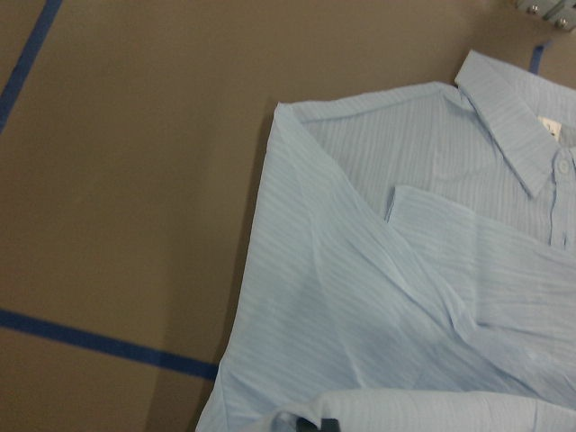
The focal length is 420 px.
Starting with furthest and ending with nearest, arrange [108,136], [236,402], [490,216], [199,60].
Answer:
[490,216]
[199,60]
[108,136]
[236,402]

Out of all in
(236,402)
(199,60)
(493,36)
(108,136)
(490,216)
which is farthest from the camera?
(493,36)

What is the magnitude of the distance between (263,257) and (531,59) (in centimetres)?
31.9

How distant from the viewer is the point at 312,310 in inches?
11.69

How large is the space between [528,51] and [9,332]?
1.570 ft

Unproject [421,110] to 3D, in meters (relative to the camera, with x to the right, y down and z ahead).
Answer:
(0.112, -0.091, 0.353)

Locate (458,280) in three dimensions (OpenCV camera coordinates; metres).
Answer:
(0.133, 0.048, 0.327)

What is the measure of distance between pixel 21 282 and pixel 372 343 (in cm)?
23.6

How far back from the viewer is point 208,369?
0.900 feet

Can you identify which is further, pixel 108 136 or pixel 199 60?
pixel 199 60

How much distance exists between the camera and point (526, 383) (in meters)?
0.32

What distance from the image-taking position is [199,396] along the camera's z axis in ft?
0.88

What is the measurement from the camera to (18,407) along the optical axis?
246 mm

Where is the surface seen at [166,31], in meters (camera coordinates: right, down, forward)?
(-0.092, -0.142, 0.317)

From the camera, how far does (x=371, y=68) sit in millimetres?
352

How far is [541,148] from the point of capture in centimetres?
37.2

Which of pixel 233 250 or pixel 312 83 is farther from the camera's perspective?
pixel 312 83

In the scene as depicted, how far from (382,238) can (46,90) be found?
262 millimetres

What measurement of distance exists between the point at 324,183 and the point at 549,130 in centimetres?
22.4

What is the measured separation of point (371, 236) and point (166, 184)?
0.15 m

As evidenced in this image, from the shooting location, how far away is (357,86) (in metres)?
0.34

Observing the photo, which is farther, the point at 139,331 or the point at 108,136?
the point at 108,136

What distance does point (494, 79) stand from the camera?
1.213ft
